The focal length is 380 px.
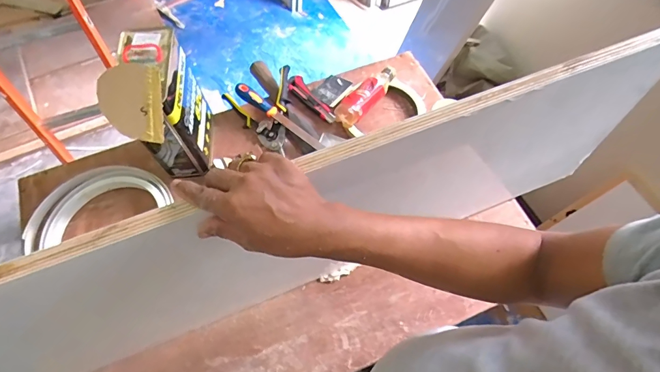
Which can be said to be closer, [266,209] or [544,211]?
[266,209]

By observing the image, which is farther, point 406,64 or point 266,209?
point 406,64

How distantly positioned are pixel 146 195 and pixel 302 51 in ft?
5.029

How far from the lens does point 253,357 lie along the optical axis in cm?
63.7

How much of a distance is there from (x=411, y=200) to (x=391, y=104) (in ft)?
0.731

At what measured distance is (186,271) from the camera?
0.665 metres

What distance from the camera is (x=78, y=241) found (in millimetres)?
364

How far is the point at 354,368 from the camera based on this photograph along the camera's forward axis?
0.631 m

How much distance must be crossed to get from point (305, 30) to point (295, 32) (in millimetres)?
61

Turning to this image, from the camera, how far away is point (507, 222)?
74.9 centimetres

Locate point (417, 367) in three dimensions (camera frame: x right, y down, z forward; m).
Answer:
(0.082, 0.172, 0.357)

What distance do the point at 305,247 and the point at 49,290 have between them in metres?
0.503

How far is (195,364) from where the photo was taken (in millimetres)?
629

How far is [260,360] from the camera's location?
635mm

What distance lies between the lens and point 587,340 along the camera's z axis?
9.18 inches

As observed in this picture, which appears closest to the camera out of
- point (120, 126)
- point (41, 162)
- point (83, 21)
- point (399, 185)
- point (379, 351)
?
point (120, 126)

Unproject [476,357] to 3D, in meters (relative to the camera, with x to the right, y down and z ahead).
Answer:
(0.122, 0.143, 0.313)

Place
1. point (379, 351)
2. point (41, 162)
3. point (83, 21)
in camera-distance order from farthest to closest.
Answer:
1. point (41, 162)
2. point (83, 21)
3. point (379, 351)

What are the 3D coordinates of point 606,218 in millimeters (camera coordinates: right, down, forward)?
(791, 92, 1077)

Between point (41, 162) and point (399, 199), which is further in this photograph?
point (41, 162)

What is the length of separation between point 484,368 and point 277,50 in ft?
6.658

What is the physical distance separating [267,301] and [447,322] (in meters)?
0.321

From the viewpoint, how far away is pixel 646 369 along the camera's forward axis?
19.1cm
